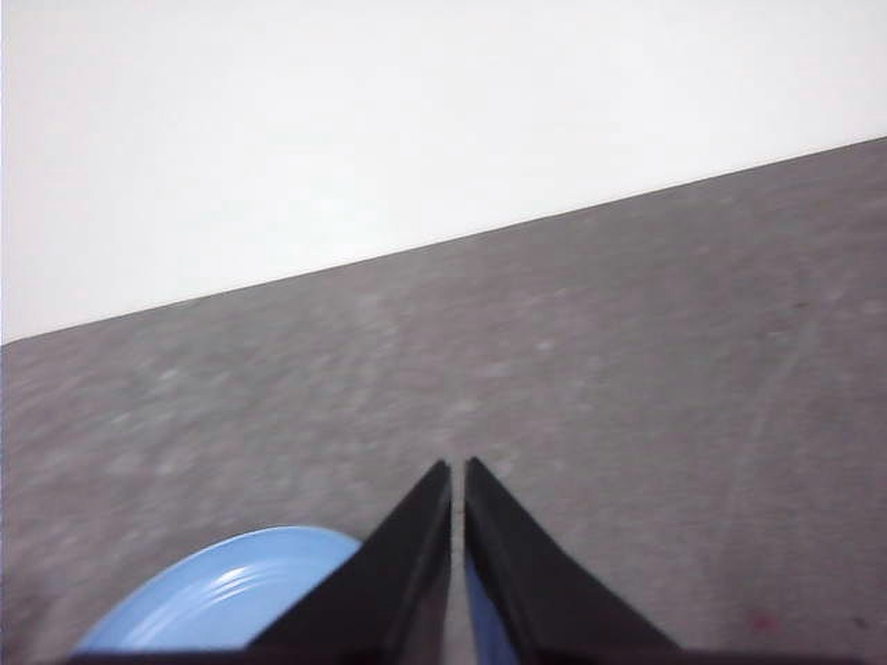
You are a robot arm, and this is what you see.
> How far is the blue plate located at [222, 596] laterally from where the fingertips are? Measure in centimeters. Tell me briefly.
About 13.8 centimeters left.
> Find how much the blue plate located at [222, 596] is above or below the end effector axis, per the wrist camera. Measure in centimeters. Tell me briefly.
Roughly 20.9 centimeters down.
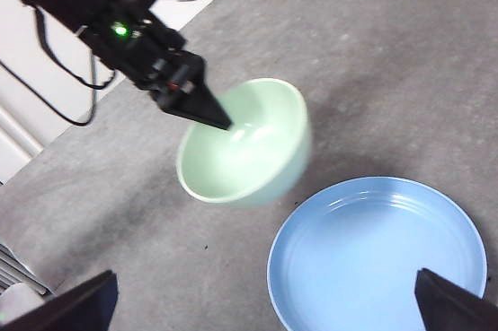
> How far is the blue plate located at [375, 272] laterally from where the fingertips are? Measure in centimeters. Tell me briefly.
About 10.6 centimeters right.
